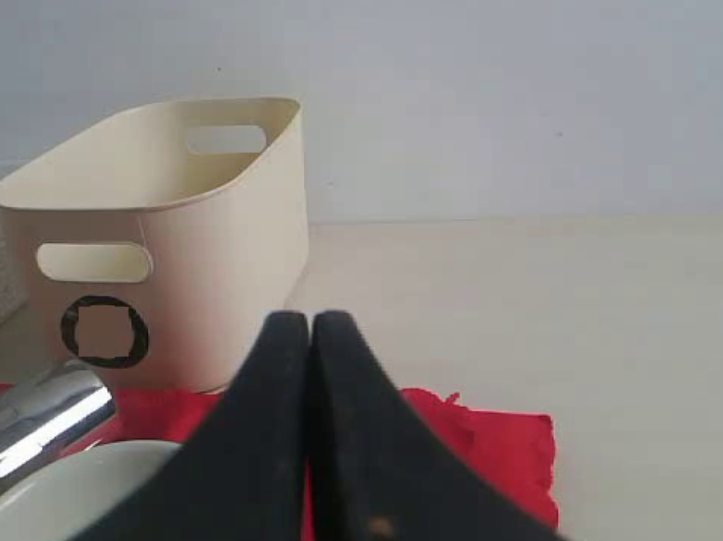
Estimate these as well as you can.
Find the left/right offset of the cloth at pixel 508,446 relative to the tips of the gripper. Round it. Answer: 11 cm to the right
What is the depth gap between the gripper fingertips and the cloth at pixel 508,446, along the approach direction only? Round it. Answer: ~21 cm
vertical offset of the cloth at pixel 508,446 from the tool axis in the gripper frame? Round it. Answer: 20 cm down
